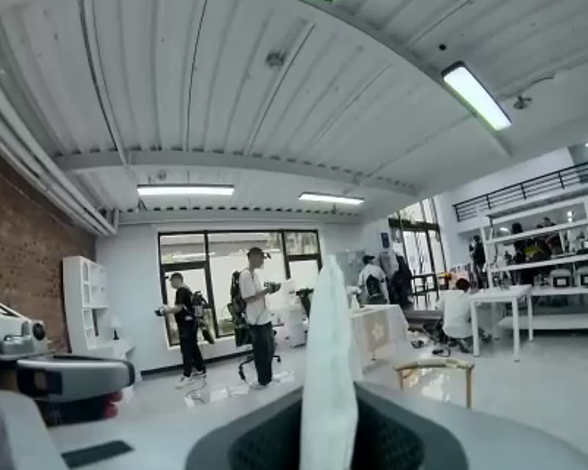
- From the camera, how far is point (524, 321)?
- ~187.2 centimeters
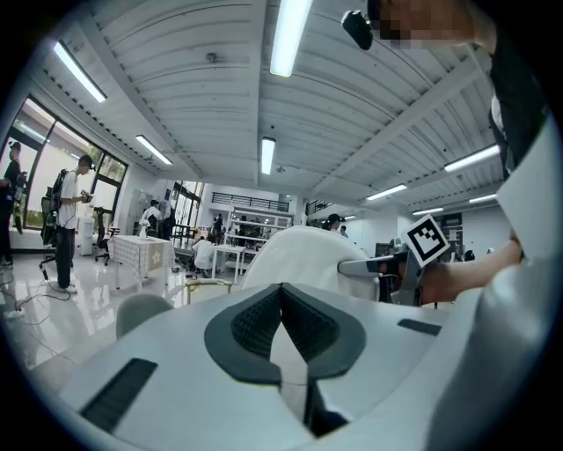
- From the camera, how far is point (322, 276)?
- ~23.8 centimeters
